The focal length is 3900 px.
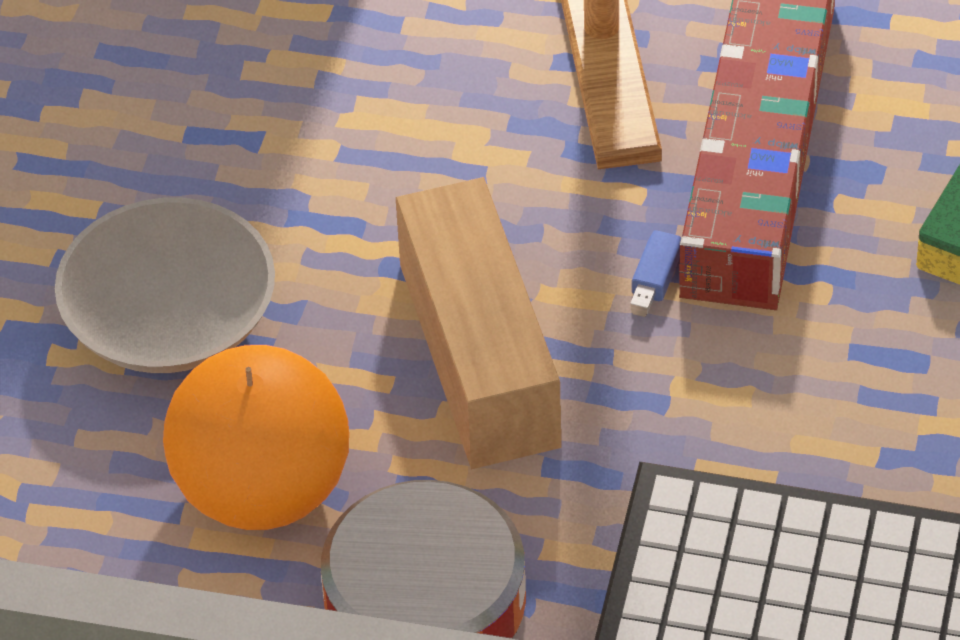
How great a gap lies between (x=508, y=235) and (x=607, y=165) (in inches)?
2.35

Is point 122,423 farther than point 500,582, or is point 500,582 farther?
point 122,423

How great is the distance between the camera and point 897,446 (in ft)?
5.547

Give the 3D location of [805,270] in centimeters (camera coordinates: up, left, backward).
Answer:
(2.2, -14.7, -175.5)

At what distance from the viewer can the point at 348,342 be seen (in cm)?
173.6

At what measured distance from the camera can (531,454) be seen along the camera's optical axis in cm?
169.3

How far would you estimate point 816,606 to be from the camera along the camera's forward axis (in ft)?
5.308

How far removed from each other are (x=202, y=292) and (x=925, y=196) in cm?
33.3

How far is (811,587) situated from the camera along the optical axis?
5.340 ft

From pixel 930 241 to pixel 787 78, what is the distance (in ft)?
0.349

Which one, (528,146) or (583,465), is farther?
(528,146)

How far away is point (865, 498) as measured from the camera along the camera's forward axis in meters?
1.657

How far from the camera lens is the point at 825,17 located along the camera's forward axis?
1.803 meters

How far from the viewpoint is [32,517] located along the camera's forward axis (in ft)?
5.512

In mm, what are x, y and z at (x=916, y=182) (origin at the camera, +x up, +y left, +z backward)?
(63, -200, -1787)

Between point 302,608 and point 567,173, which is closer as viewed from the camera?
point 302,608

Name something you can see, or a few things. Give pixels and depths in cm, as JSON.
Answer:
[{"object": "plug", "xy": [654, 271], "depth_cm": 174.2}, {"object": "can", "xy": [427, 559], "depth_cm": 161.7}]

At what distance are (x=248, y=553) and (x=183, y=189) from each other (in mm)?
211
